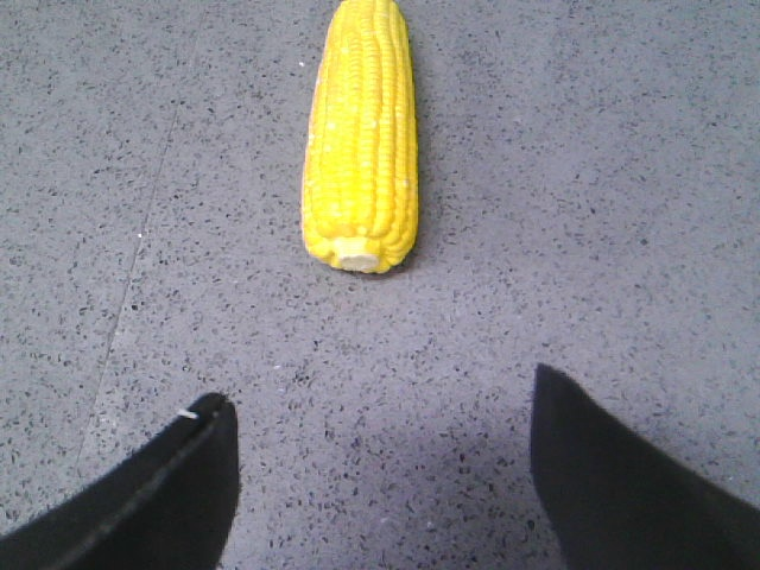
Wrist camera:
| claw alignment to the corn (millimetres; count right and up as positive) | -12, +37 |
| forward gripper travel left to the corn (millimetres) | 157 |
